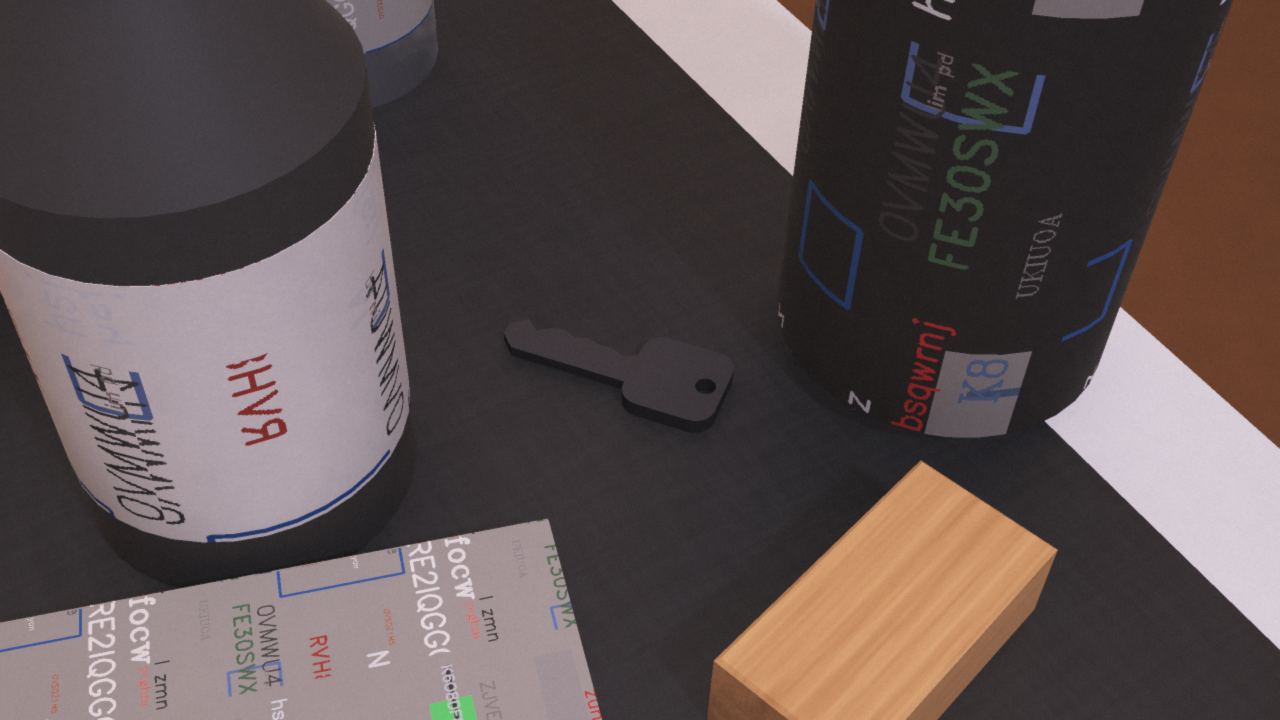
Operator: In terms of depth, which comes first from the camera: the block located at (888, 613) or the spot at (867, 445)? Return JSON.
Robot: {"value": "block located at (888, 613)"}
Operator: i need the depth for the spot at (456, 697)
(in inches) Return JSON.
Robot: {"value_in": 8.7}
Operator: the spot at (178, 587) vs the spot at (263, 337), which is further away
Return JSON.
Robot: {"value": "spot at (178, 587)"}
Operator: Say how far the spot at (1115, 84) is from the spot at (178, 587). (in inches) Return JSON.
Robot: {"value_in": 6.7}
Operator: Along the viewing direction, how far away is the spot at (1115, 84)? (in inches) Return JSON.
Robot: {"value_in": 8.3}
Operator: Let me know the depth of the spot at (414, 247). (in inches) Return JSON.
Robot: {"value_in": 12.1}
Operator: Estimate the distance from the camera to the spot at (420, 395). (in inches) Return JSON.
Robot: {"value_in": 11.0}
